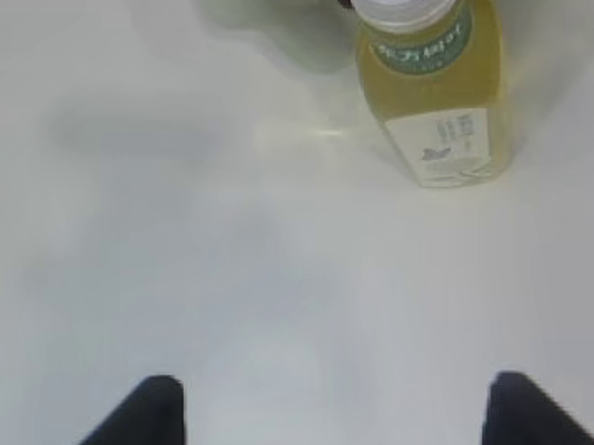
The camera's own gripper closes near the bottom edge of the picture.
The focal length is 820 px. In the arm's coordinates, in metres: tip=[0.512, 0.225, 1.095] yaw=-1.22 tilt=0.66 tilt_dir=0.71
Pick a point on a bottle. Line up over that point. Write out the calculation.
Bottle: at (427, 49)
Going straight down, the gripper lands at: (484, 422)
Offset right in the picture ≈ -0.005 m
Offset up in the picture ≈ 0.136 m
Picture right, in the arm's axes = (cos(yaw), sin(yaw)) = (cos(-1.22), sin(-1.22)) = (0.344, -0.939)
Picture up, in the arm's axes = (-sin(yaw), cos(yaw)) = (0.939, 0.344)
Move = offset right × picture right + offset up × picture up = -0.005 × (0.344, -0.939) + 0.136 × (0.939, 0.344) = (0.126, 0.051) m
Target = tip + move = (0.512, 0.225) + (0.126, 0.051) = (0.638, 0.276) m
Length of the move = √(0.126² + 0.051²) = 0.136 m
Lined up already (within 0.02 m)? 0.136 ≥ 0.02, so no
